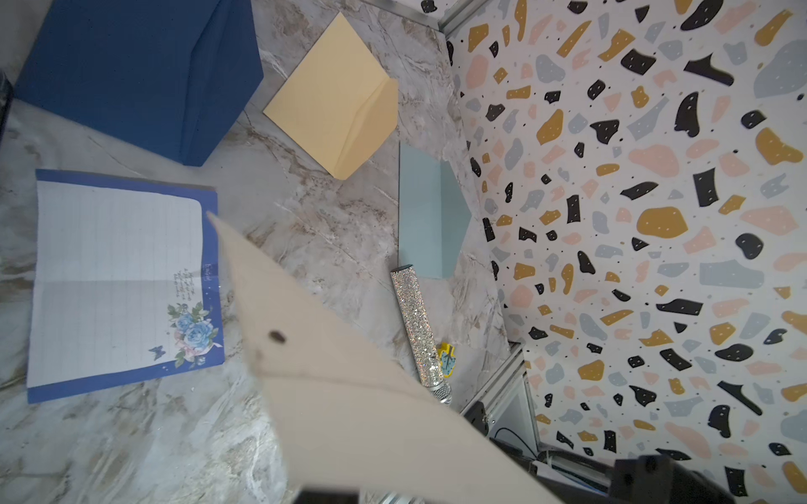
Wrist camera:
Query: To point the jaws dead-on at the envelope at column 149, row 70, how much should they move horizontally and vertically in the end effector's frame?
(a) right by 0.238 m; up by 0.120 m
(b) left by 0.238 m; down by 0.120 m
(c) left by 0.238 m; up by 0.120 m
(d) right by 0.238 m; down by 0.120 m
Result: (c)
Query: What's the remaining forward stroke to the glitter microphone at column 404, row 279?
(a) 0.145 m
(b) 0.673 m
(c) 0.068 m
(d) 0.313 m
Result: (d)
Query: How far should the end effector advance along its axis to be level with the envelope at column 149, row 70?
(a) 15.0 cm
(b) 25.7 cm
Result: (b)
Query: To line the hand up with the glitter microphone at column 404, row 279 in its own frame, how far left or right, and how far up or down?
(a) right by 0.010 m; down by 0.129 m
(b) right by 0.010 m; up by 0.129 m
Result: (a)
